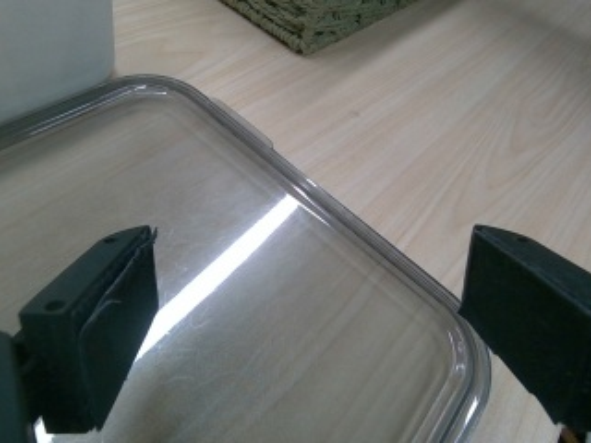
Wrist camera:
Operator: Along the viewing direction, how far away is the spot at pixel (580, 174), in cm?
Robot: About 24.5 cm.
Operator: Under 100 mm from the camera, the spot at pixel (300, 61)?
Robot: No.
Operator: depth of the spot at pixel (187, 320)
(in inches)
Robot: About 5.4 in.
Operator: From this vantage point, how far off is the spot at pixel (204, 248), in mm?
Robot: About 154 mm.
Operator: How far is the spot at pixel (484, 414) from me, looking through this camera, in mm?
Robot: About 145 mm.
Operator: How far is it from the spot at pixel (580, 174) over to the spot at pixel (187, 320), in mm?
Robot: About 241 mm.
